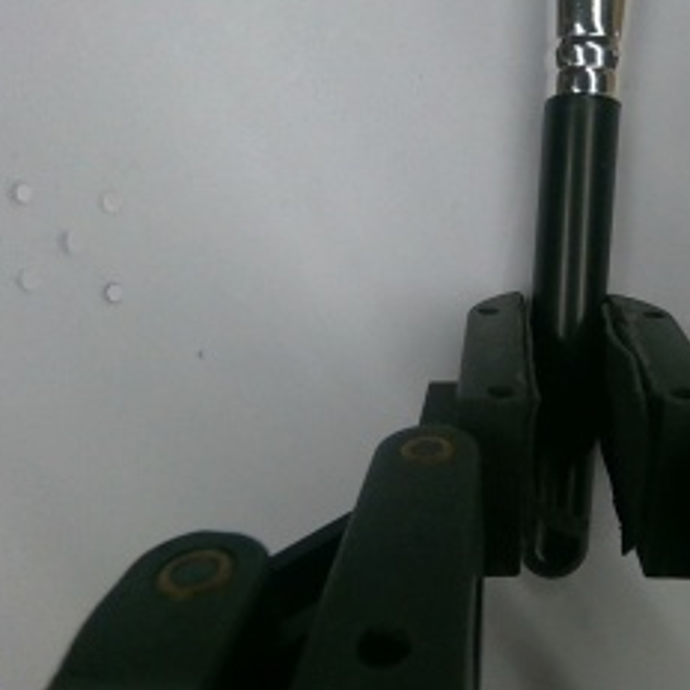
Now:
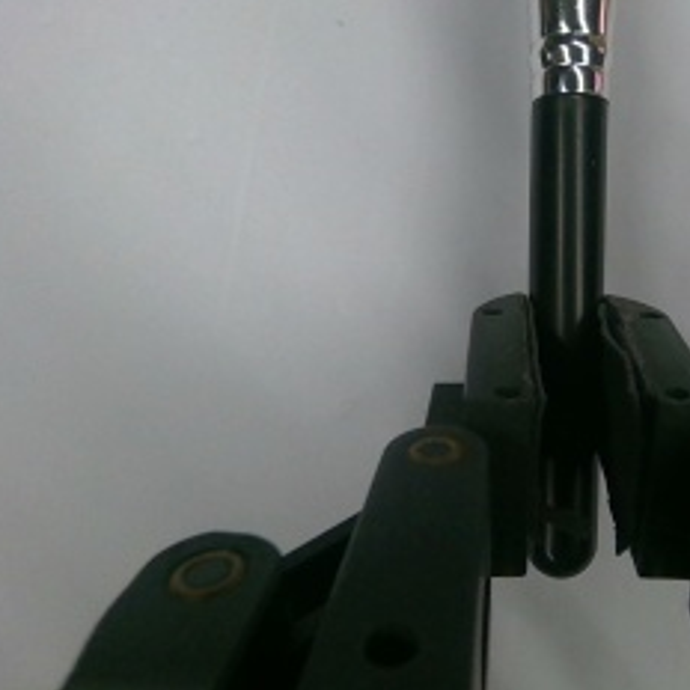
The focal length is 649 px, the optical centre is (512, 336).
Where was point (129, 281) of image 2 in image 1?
[363, 372]
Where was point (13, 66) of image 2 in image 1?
[253, 127]
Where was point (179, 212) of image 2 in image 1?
[423, 297]
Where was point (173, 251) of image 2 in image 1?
[414, 341]
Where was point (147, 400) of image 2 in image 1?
hidden
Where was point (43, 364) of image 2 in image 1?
[264, 460]
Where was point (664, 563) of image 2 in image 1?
on the gripper
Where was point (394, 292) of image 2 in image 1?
hidden
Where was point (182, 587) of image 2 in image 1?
on the gripper
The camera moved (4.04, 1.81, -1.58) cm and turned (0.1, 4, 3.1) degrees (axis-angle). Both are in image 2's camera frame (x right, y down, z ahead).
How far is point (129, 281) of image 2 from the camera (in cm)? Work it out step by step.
Match in image 1: (363, 372)
Lens distortion: small
Corrected for the turn = (363, 372) rotated by (-0.1, -4, -3.1) degrees = (317, 383)
Disparity in x = 317 - 129 = 188 px
Pixels from centre = 317 - 512 = -195 px
Depth = (focal length × move right - pixels from centre × move ahead) / disparity = (649 × 4.04 - (-195) × (-1.58)) / 188 = (2621.96 - 308.1) / 188 = 2313.86 / 188 = 12.3 cm
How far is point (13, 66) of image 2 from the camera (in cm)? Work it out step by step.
Match in image 1: (253, 127)
Lens distortion: small
Corrected for the turn = (253, 127) rotated by (-0.1, -4, -3.1) degrees = (188, 138)
Disparity in x = 188 - 13 = 175 px
Pixels from centre = 188 - 512 = -324 px
Depth = (focal length × move right - pixels from centre × move ahead) / disparity = (649 × 4.04 - (-324) × (-1.58)) / 175 = (2621.96 - 511.92) / 175 = 2110.04 / 175 = 12.1 cm
